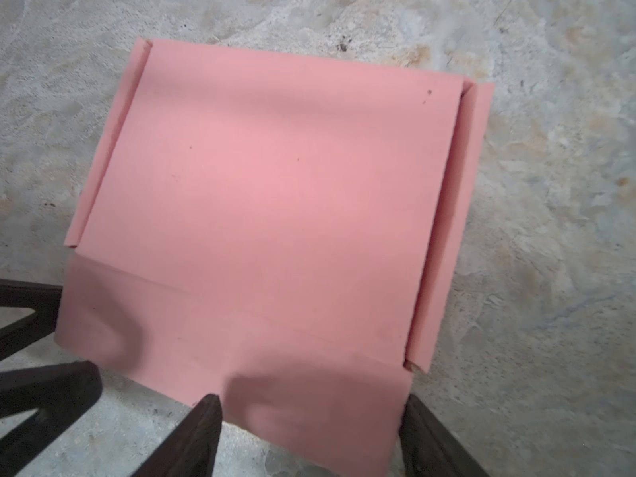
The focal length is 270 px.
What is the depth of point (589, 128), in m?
0.135
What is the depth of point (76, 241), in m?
0.119
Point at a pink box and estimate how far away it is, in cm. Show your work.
Position in the image: (264, 235)
Edge pixels: (82, 192), (449, 287)
Span in pixels = √((449 − 82)² + (287 − 192)²) = 379 px
Physical span ≈ 15.8 cm
Distance from the camera = focal length × physical span ÷ span in pixels = 270 × 15.8 ÷ 379 = 11.3 cm
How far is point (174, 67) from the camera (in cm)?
12.6
